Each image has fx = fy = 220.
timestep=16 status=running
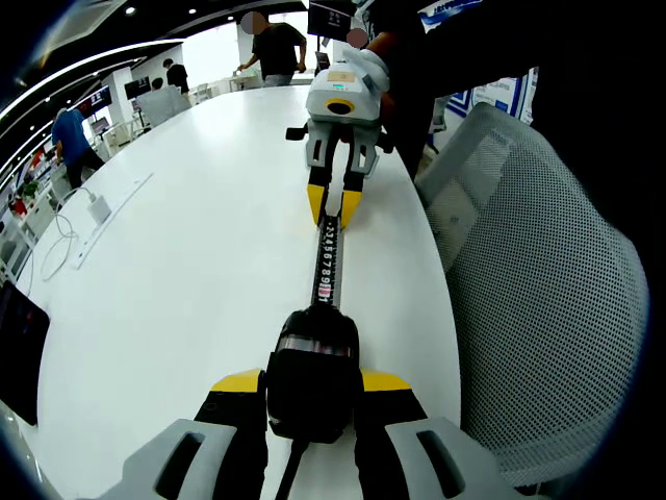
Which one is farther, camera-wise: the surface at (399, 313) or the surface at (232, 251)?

the surface at (232, 251)

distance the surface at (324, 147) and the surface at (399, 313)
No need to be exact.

0.20m

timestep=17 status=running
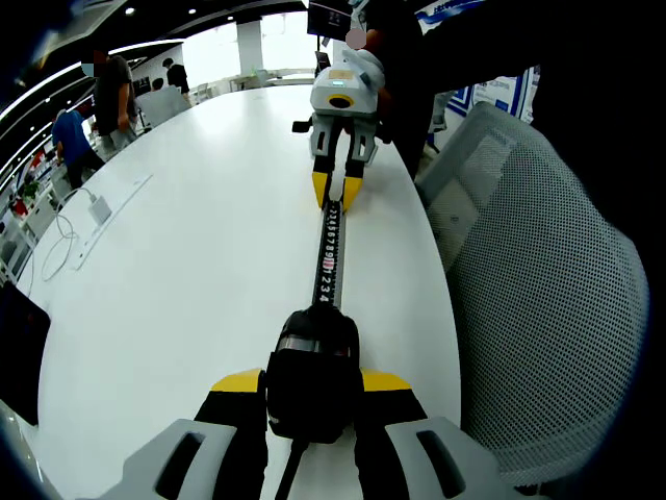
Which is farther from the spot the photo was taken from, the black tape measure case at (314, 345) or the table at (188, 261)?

the table

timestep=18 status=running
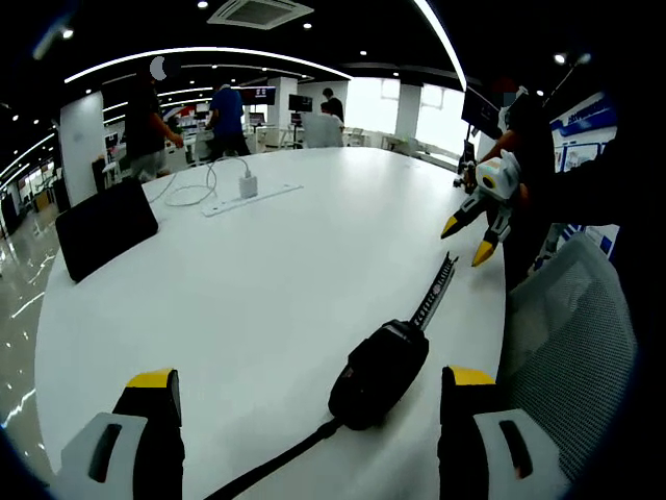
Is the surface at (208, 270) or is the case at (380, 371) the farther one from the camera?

the surface at (208, 270)

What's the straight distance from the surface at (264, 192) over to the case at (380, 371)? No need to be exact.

0.54m

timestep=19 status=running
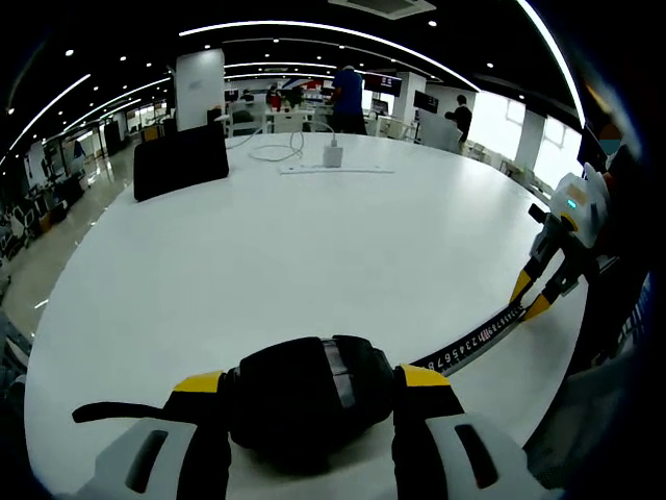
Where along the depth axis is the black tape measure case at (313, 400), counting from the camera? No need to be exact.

0.07m

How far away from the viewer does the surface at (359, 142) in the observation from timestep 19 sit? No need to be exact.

0.83m

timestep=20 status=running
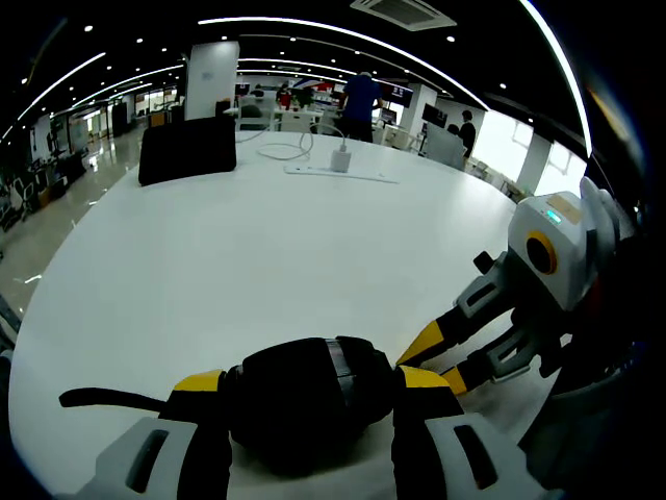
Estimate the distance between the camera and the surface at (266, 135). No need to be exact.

0.77m

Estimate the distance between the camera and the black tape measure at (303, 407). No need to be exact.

0.06m

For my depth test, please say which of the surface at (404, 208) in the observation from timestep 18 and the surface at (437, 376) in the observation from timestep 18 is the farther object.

the surface at (404, 208) in the observation from timestep 18

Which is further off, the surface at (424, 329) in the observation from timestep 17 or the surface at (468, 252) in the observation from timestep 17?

the surface at (468, 252) in the observation from timestep 17

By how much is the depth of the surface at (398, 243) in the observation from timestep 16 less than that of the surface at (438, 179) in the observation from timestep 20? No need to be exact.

0.47m

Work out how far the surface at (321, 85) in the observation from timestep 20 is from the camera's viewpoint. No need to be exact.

5.22m

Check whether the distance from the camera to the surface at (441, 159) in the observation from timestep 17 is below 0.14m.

no

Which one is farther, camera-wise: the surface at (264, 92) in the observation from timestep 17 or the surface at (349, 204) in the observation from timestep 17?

the surface at (264, 92) in the observation from timestep 17

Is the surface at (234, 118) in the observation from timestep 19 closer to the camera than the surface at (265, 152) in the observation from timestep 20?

no

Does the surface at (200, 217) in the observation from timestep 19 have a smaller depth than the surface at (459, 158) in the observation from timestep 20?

yes

